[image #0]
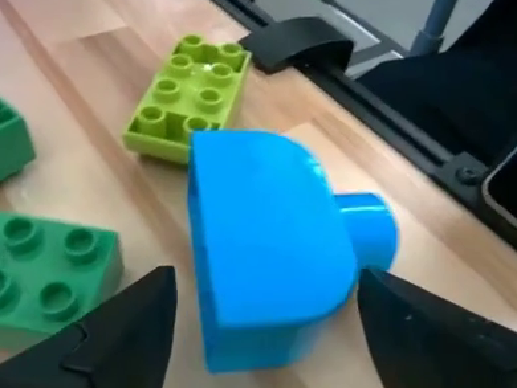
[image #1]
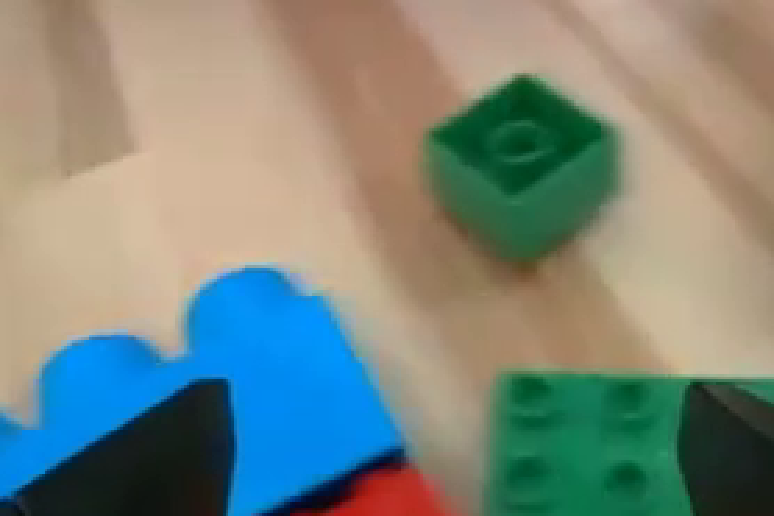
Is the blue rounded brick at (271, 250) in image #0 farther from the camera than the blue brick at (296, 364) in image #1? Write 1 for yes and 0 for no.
0
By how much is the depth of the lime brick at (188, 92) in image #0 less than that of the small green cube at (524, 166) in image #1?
3.8cm.
